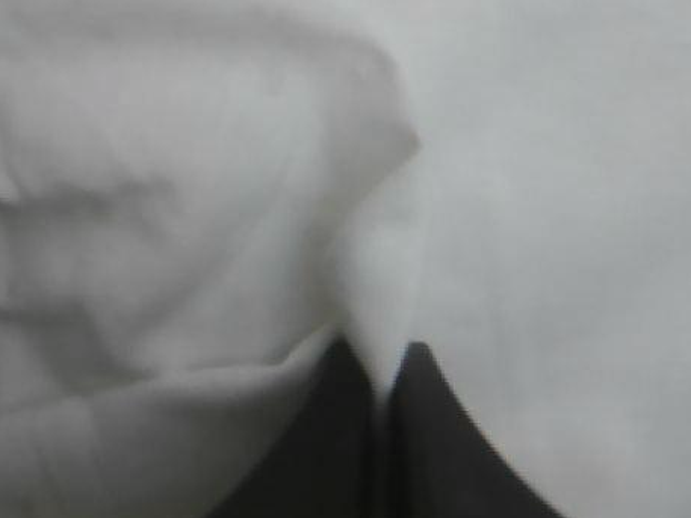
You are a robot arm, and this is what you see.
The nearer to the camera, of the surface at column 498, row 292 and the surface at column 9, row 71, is the surface at column 9, row 71.
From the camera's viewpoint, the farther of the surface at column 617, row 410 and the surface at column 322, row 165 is the surface at column 617, row 410.
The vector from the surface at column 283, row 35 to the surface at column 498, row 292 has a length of 6 cm.
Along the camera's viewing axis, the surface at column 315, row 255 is 11 cm out.
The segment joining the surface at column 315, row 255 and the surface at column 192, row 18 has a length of 4 cm.
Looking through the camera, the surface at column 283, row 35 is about 10 cm away.
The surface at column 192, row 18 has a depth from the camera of 10 cm.
